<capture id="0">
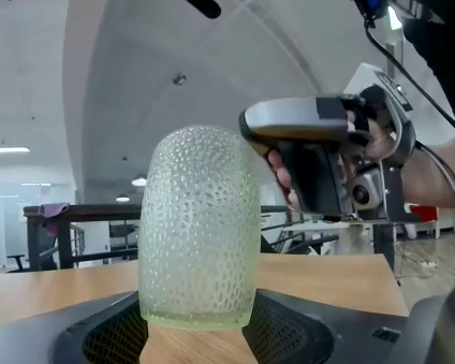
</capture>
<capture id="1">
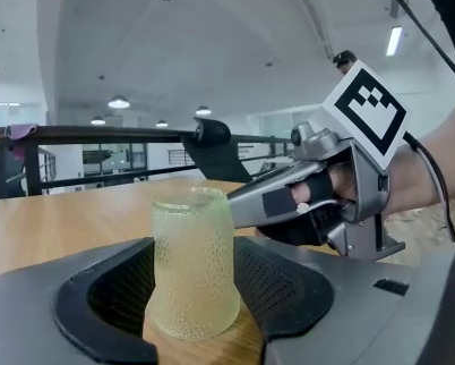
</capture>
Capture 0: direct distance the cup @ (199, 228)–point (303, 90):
4.05 meters
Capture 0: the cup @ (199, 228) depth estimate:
0.07 meters
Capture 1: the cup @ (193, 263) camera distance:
0.10 meters
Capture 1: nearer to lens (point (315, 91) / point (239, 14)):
point (239, 14)
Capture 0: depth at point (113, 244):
4.65 meters
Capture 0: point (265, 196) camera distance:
6.19 meters
